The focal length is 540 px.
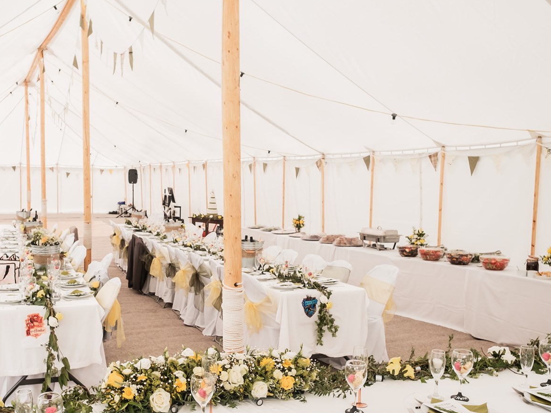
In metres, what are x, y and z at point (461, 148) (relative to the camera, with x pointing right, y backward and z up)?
(2.32, -7.30, 0.72)

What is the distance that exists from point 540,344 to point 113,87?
898cm

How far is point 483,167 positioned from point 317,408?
5642mm

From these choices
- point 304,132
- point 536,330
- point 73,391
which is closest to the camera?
point 73,391

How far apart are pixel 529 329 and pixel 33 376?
463 cm

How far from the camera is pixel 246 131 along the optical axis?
367 inches

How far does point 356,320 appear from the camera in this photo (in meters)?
4.71

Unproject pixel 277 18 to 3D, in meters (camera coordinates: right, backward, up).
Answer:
(0.00, -4.98, 1.70)

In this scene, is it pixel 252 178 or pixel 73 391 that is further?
pixel 252 178

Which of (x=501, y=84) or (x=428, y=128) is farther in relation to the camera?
(x=428, y=128)

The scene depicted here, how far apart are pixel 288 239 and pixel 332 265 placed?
3.87m

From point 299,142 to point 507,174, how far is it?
124 inches

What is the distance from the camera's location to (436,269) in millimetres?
6597

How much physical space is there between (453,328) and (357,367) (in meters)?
4.58

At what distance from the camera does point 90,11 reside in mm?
7444

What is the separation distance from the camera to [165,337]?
19.0 feet

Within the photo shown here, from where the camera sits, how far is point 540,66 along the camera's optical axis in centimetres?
450

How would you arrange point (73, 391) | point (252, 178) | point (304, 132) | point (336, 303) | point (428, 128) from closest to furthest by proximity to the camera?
point (73, 391)
point (336, 303)
point (428, 128)
point (304, 132)
point (252, 178)

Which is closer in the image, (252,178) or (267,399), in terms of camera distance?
(267,399)

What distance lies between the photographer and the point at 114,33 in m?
7.61

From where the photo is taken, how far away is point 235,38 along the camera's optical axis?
10.4ft

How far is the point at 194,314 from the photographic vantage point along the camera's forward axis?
6.36 m

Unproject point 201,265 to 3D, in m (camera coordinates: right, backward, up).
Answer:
(-0.88, -6.26, -0.69)
